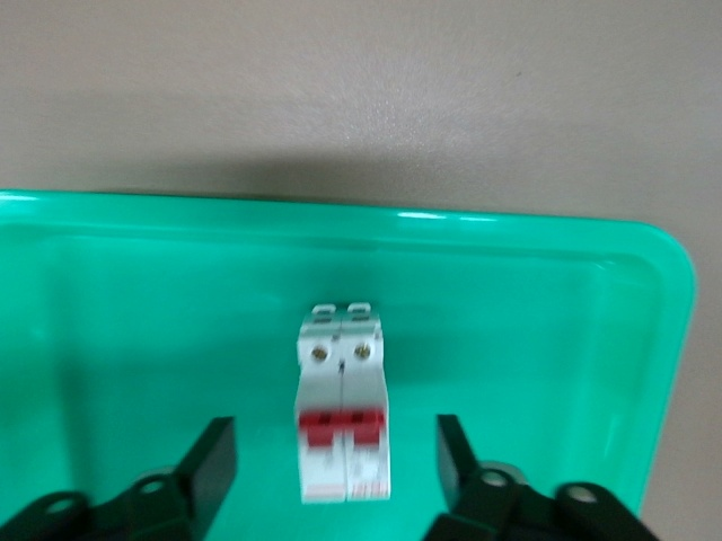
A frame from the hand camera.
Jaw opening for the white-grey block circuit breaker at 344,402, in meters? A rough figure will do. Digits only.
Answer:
0.03
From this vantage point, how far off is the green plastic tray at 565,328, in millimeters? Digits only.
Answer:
228
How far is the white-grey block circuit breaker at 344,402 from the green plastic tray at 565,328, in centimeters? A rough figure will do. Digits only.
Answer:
13
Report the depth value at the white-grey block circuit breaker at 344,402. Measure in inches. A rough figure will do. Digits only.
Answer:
6
